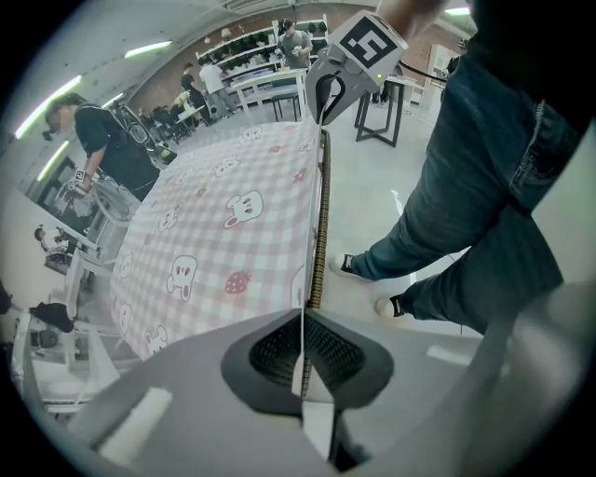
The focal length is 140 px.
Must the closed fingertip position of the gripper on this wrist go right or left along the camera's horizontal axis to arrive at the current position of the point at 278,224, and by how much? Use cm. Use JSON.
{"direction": "left", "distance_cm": 4.4}

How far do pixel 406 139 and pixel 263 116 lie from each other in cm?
242.0

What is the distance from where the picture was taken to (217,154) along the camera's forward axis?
379 mm

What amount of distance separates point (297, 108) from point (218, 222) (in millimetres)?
2618

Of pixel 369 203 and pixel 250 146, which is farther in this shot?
pixel 369 203

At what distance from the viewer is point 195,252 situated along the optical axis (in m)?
0.229

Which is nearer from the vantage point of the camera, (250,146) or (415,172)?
(250,146)

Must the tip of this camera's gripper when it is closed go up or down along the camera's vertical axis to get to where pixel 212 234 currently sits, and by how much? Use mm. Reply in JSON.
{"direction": "up", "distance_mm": 61}

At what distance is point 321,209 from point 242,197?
0.551 feet

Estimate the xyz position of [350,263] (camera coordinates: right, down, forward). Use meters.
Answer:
(0.292, 0.145, 0.794)

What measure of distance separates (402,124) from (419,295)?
2.634 m

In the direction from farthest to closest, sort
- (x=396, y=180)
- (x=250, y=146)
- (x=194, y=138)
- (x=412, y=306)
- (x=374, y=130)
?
(x=194, y=138)
(x=374, y=130)
(x=396, y=180)
(x=412, y=306)
(x=250, y=146)

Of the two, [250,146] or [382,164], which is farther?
[382,164]

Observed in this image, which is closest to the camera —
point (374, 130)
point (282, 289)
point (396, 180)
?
point (282, 289)

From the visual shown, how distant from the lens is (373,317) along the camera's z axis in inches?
27.68

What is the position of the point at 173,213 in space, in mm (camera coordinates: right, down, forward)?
(-331, -64, 289)

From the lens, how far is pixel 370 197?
1043mm

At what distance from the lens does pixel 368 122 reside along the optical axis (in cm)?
163.0

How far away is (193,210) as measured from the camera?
280mm

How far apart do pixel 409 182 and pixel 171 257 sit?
1.627 meters

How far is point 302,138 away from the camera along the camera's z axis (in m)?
0.336

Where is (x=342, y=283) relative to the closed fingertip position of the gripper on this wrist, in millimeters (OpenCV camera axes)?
(243, 222, 704)

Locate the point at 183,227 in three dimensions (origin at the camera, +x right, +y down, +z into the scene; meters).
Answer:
(-0.262, -0.024, 0.261)

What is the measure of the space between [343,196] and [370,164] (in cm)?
53.2

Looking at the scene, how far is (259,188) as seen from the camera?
0.896 feet

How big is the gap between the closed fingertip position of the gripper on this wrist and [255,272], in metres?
0.117

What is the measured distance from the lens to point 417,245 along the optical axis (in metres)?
0.338
